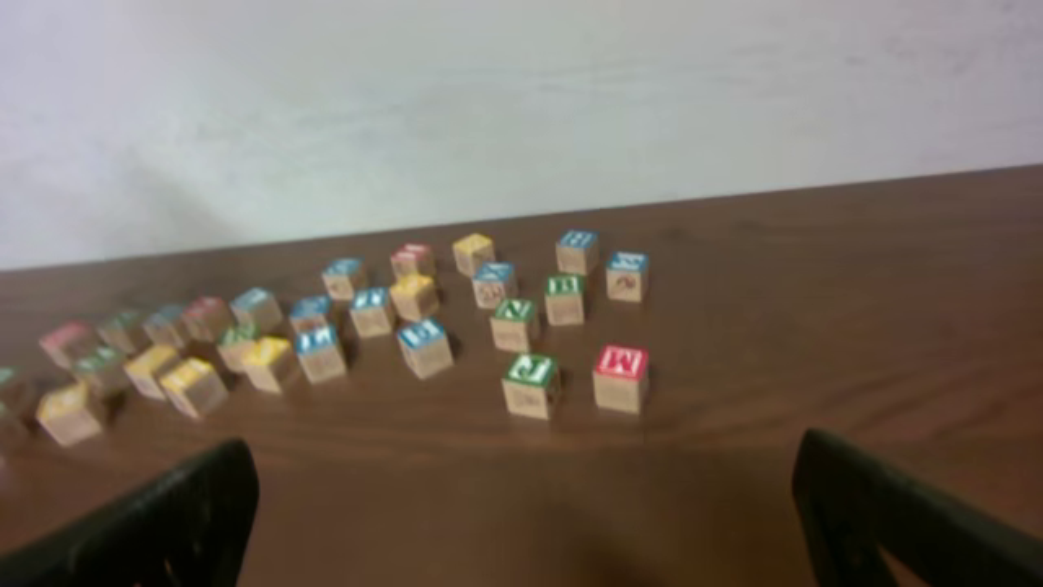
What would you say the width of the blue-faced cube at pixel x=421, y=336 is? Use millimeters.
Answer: 34
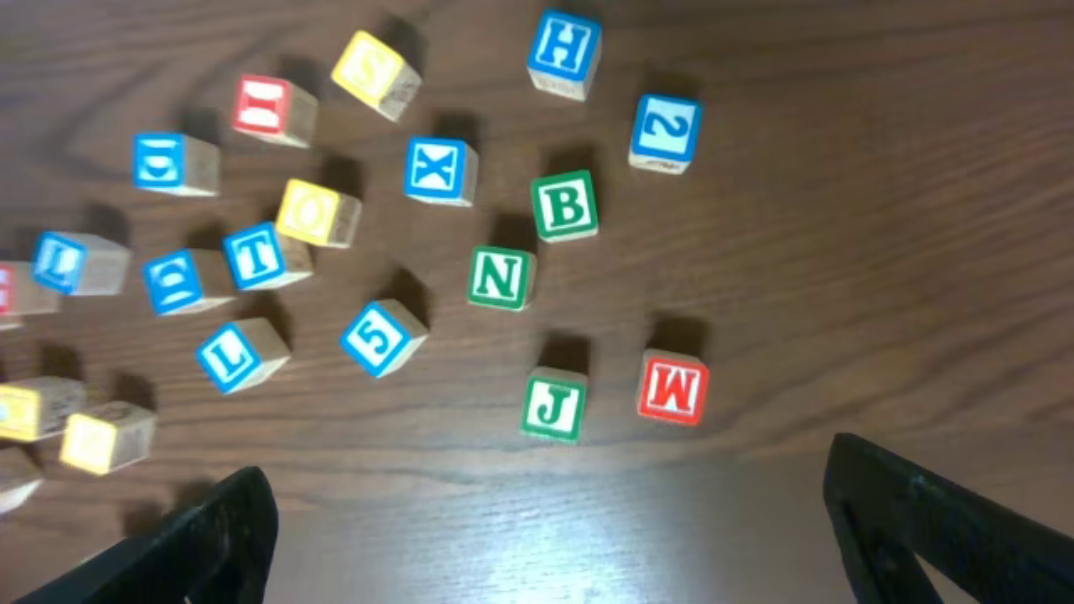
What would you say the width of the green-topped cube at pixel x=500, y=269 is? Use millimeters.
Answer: 32
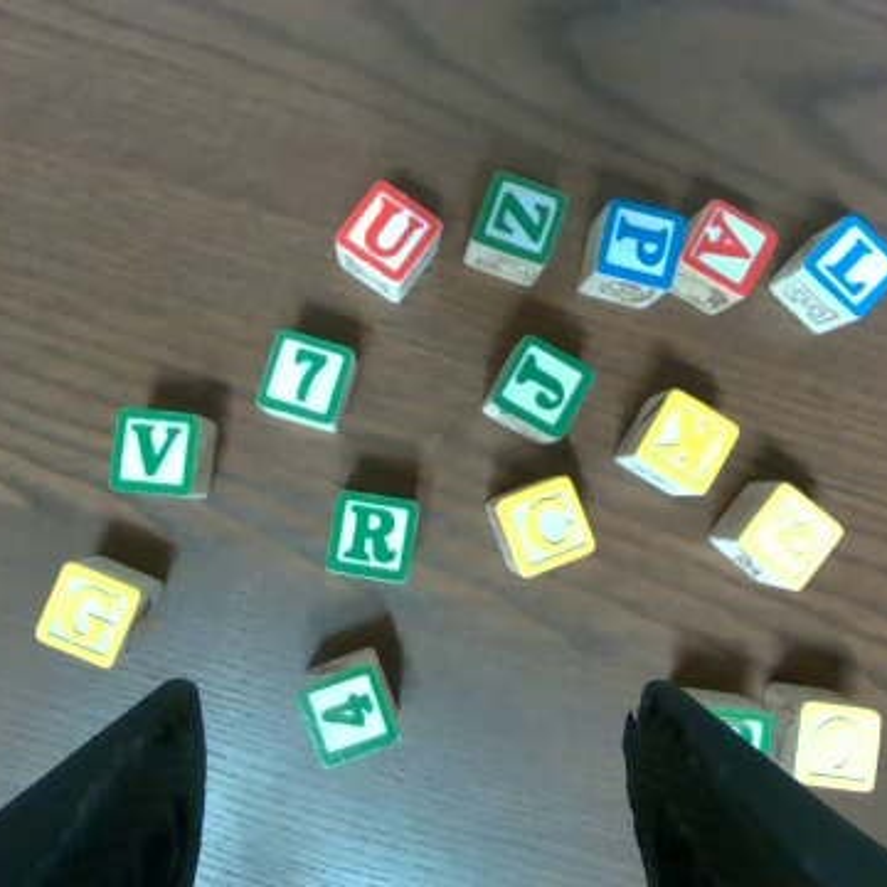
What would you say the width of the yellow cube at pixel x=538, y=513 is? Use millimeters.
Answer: 32
